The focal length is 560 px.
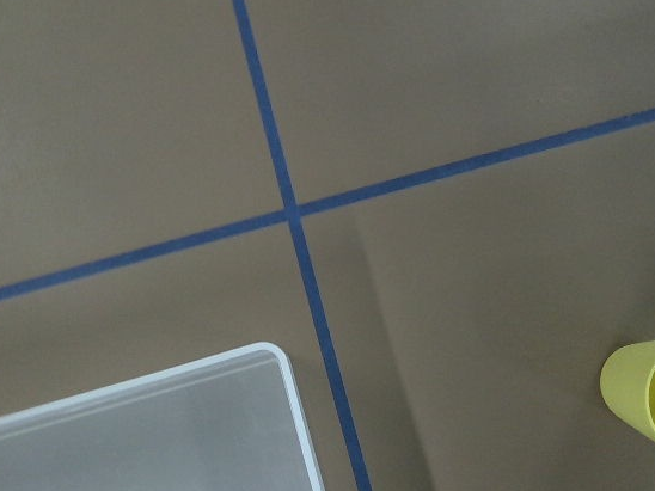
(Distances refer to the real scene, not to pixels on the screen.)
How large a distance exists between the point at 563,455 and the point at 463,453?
0.072 m

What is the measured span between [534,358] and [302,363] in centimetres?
17.1

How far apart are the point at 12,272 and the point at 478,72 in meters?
0.394

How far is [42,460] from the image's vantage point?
40.4cm

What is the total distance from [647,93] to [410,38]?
18.6 centimetres

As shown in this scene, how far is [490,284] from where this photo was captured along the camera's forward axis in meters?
0.419

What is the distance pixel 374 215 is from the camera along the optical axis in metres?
0.426

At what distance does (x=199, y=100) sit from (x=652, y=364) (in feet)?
1.197

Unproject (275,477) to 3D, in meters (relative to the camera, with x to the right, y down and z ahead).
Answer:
(-0.038, 0.170, 0.402)

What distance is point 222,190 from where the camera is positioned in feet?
1.408

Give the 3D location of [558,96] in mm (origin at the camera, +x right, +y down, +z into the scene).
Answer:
(178, -115, 436)

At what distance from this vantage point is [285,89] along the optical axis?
0.439 metres

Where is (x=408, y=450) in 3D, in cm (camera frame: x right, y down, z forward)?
(5.9, 15.0, 40.4)

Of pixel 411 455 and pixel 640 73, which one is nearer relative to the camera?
pixel 411 455

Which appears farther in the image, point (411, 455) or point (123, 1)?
point (123, 1)

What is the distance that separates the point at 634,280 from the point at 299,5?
0.332 meters

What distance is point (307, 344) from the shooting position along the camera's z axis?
1.358ft

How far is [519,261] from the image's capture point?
0.421 meters

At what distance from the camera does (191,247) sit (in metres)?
0.424

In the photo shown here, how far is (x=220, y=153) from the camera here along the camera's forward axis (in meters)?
0.433

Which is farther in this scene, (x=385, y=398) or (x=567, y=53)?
(x=567, y=53)
